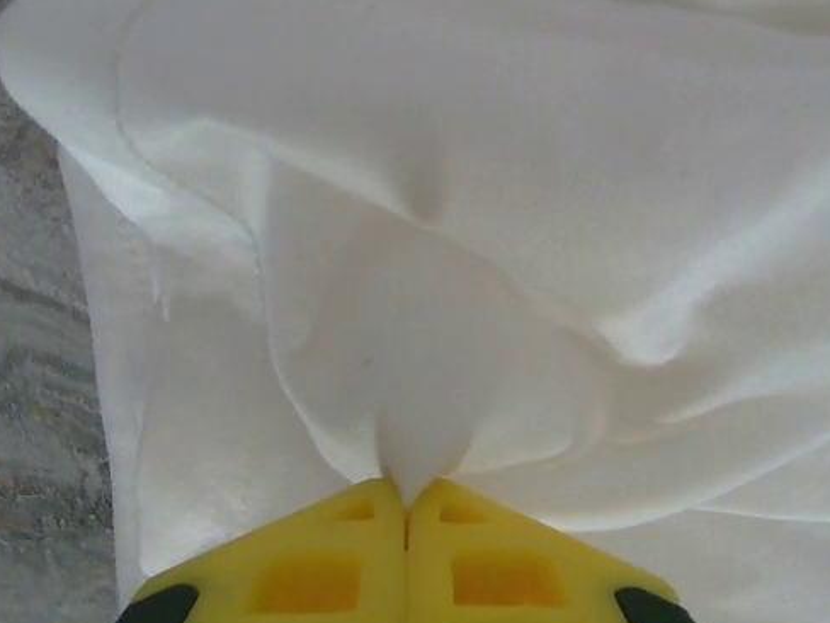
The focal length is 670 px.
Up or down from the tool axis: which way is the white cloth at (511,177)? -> up
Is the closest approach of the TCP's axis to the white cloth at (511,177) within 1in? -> no
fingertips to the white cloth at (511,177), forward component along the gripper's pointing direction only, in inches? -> 1.6in
